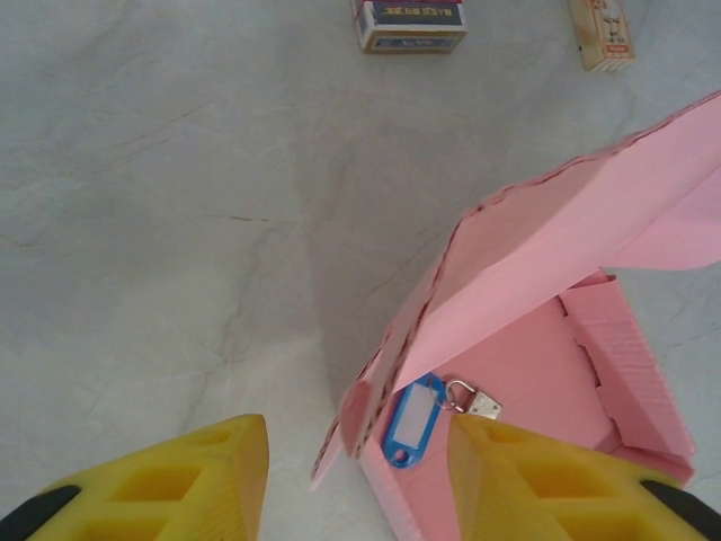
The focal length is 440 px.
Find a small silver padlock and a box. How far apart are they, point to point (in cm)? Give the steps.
Small silver padlock: pixel (479, 405), depth ≈ 23.1 cm
Box: pixel (389, 27), depth ≈ 23.5 cm
Difference across the image ≈ 20.6 cm
Depth difference = 23.5 - 23.1 = 0.4 cm
Straight-line distance = sqrt(difference across the image^2 + depth difference^2) = sqrt(20.6^2 + 0.4^2) = 20.6 cm
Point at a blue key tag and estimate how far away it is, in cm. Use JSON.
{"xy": [421, 399], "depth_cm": 22.5}
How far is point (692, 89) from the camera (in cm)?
32.2
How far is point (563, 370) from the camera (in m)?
0.255
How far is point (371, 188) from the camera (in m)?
0.238
